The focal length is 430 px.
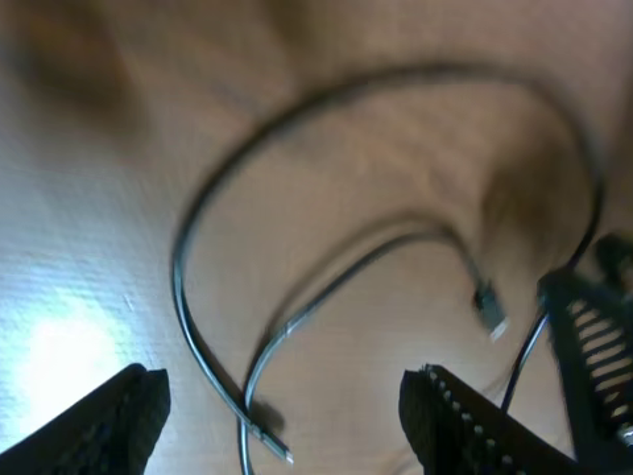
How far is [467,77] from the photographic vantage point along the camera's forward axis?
197mm

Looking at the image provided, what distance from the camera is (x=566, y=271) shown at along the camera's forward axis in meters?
0.182

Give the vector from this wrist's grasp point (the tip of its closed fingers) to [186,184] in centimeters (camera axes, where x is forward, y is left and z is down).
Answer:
(5.5, 3.9, -5.3)

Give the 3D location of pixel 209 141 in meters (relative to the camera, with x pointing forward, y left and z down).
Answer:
(0.149, 0.038, -0.034)

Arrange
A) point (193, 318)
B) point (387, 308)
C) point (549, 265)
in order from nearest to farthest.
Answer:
point (193, 318), point (387, 308), point (549, 265)

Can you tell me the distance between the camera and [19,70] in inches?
4.51

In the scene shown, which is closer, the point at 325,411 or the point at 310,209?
the point at 310,209

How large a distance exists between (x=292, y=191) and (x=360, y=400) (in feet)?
0.431

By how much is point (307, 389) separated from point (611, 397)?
126 mm

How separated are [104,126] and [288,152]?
6.6 centimetres

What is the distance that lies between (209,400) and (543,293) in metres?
0.152

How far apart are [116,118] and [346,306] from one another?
5.13 inches

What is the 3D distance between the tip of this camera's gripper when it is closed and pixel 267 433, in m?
0.134

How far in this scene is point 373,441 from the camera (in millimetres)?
258

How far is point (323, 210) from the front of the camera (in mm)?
183

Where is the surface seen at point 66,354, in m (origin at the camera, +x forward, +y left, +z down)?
(0.148, 0.090, 0.042)

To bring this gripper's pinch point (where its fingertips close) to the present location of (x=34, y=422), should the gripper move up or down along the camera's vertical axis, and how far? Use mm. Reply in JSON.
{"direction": "down", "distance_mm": 35}

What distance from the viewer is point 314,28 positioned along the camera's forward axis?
0.506ft

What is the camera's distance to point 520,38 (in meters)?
0.206

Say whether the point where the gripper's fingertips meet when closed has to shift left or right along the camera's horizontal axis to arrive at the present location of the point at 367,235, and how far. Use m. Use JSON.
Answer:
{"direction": "right", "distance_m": 0.031}

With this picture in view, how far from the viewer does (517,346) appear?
0.302 m

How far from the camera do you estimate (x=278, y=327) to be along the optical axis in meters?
0.192

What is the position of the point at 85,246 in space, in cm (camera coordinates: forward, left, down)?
(13.9, 7.8, 0.3)

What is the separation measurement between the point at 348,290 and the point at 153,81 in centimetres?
12.4

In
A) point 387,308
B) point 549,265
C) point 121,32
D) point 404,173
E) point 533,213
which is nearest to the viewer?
point 121,32

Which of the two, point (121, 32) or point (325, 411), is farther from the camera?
point (325, 411)

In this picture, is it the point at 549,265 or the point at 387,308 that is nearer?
the point at 387,308
